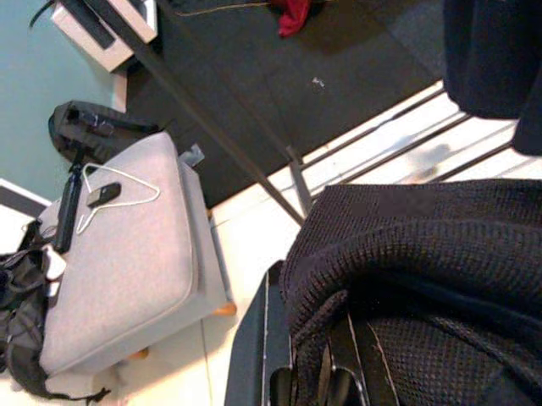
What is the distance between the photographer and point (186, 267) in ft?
2.383

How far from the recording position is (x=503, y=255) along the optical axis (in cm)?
6.1

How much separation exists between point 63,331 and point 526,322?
0.911 meters

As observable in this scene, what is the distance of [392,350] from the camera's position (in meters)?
0.075

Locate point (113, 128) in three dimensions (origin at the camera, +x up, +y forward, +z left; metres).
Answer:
(0.305, 1.427, 0.659)

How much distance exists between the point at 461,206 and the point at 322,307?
0.065 m

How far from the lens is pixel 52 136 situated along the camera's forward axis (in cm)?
131.6

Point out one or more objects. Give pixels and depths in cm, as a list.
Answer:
- knit cloth [423, 255]: 6.6 cm

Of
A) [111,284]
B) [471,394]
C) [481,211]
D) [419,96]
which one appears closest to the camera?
[471,394]

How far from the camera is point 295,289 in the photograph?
0.074 meters

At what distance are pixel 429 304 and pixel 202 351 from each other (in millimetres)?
1047

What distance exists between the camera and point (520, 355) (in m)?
0.066

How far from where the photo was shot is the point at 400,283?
0.241ft

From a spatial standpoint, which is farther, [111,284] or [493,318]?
[111,284]

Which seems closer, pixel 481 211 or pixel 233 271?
pixel 481 211

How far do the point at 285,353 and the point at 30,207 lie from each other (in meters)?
1.323

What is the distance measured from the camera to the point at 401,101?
3.509 ft

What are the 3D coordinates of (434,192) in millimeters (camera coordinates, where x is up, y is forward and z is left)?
(3, 113, -53)
